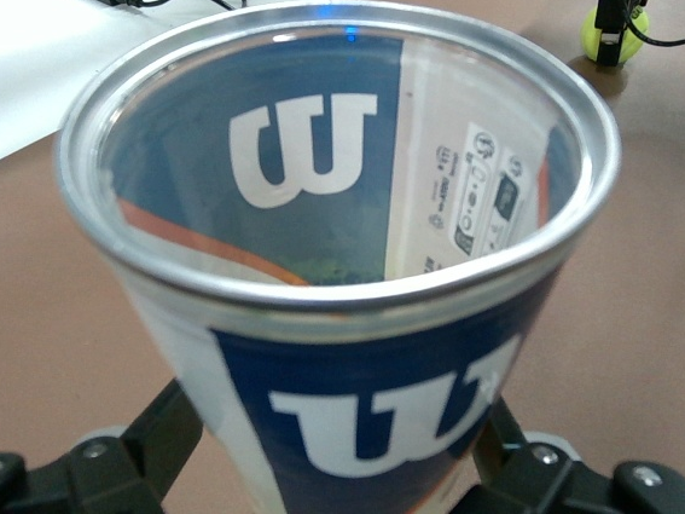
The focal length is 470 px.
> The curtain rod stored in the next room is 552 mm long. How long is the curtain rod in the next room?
The curtain rod is 552 mm long.
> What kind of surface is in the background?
A plain brown surface
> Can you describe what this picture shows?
A close-up view of a clear, empty-looking container with a metal rim and a blue and white label bearing a large white W, held between black gripper parts above a brown surface.
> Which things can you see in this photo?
There is a clear container with a metal rim and a printed label, black gripper parts, a yellow-green ball, some dark cables and a white area in the corner.
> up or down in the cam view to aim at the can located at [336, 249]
Up.
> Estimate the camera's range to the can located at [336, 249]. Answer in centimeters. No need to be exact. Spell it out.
Fifteen centimetres.
